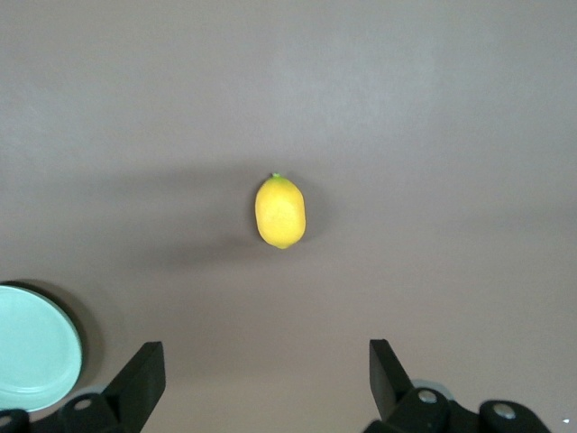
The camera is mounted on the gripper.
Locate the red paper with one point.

not in view

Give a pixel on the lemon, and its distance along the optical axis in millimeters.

(279, 210), 406 mm

